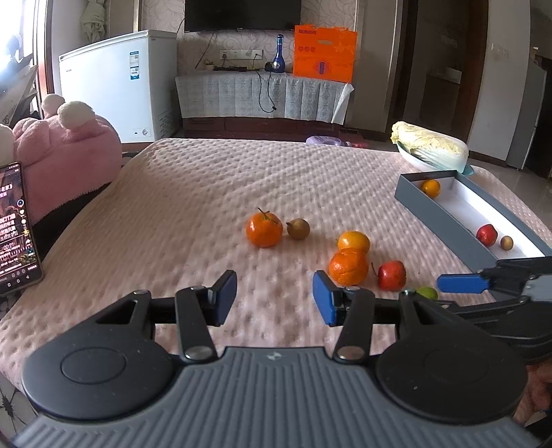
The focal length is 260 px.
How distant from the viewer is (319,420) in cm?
3.7

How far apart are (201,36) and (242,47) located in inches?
14.31

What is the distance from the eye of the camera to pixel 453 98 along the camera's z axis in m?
2.289

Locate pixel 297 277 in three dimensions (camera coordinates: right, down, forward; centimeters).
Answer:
(2.2, 6.1, 24.7)

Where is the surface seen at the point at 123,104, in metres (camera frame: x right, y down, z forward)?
(-1.029, -0.754, 1.399)

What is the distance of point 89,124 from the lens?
28.6 centimetres

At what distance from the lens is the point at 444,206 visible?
37.2 cm

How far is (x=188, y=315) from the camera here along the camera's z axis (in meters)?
0.080

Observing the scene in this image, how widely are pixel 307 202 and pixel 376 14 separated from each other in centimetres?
213.5

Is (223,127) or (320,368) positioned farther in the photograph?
(223,127)

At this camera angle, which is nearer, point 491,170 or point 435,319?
point 435,319

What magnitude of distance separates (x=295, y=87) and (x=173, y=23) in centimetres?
123.8

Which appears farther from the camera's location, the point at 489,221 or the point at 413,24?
the point at 413,24

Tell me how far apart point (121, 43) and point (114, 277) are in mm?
1692

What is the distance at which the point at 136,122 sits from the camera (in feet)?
4.876

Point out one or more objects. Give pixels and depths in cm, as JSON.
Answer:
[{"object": "white freezer", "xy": [114, 89], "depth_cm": 132.1}, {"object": "wrinkled orange", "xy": [348, 267], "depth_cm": 22.7}]

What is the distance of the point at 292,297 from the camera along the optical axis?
0.227 m

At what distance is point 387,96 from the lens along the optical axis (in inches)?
75.18
